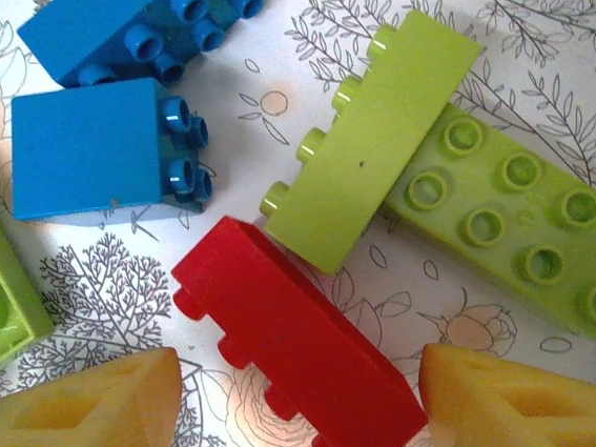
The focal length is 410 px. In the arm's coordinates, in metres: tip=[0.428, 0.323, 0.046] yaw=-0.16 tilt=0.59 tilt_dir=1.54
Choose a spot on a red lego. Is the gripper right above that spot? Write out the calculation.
Red lego: pixel (328, 374)
Where the gripper would land: (300, 365)
Offset right in the image ≈ 0.006 m
Offset up in the image ≈ -0.002 m
Image right, in the arm's axes = (cos(yaw), sin(yaw)) = (cos(-0.16), sin(-0.16)) = (0.987, -0.159)
Image up, in the arm's axes = (-sin(yaw), cos(yaw)) = (0.159, 0.987)
Move = offset right × image right + offset up × image up = 0.006 × (0.987, -0.159) + (-0.002) × (0.159, 0.987) = (0.006, -0.003) m
Target = tip + move = (0.428, 0.323) + (0.006, -0.003) = (0.434, 0.320) m
Distance to move = √(0.006² + (-0.003)²) = 0.007 m
Lined up (within 0.02 m)? 0.007 < 0.02, so yes
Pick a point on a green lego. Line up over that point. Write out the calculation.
Green lego: pixel (1, 315)
Where the gripper would land: (300, 365)
Offset right in the image ≈ -0.090 m
Offset up in the image ≈ 0.010 m
Image right, in the arm's axes = (cos(yaw), sin(yaw)) = (cos(-0.16), sin(-0.16)) = (0.987, -0.159)
Image up, in the arm's axes = (-sin(yaw), cos(yaw)) = (0.159, 0.987)
Move = offset right × image right + offset up × image up = -0.090 × (0.987, -0.159) + 0.010 × (0.159, 0.987) = (-0.087, 0.024) m
Target = tip + move = (0.428, 0.323) + (-0.087, 0.024) = (0.341, 0.347) m
Distance to move = √((-0.087)² + 0.024²) = 0.090 m
Lined up already (within 0.02 m)? 0.090 ≥ 0.02, so no
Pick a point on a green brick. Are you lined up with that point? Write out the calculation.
Green brick: pixel (389, 109)
Where the gripper would land: (300, 365)
Offset right in the image ≈ 0.021 m
Offset up in the image ≈ 0.057 m
Image right, in the arm's axes = (cos(yaw), sin(yaw)) = (cos(-0.16), sin(-0.16)) = (0.987, -0.159)
Image up, in the arm's axes = (-sin(yaw), cos(yaw)) = (0.159, 0.987)
Move = offset right × image right + offset up × image up = 0.021 × (0.987, -0.159) + 0.057 × (0.159, 0.987) = (0.030, 0.053) m
Target = tip + move = (0.428, 0.323) + (0.030, 0.053) = (0.458, 0.376) m
Distance to move = √(0.030² + 0.053²) = 0.061 m
Lined up (within 0.02 m)? 0.061 ≥ 0.02, so no
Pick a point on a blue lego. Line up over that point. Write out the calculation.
Blue lego: pixel (137, 17)
Where the gripper would land: (300, 365)
Offset right in the image ≈ -0.040 m
Offset up in the image ≈ 0.085 m
Image right, in the arm's axes = (cos(yaw), sin(yaw)) = (cos(-0.16), sin(-0.16)) = (0.987, -0.159)
Image up, in the arm's axes = (-sin(yaw), cos(yaw)) = (0.159, 0.987)
Move = offset right × image right + offset up × image up = -0.040 × (0.987, -0.159) + 0.085 × (0.159, 0.987) = (-0.026, 0.090) m
Target = tip + move = (0.428, 0.323) + (-0.026, 0.090) = (0.402, 0.413) m
Distance to move = √((-0.026)² + 0.090²) = 0.094 m
Lined up already (within 0.02 m)? 0.094 ≥ 0.02, so no
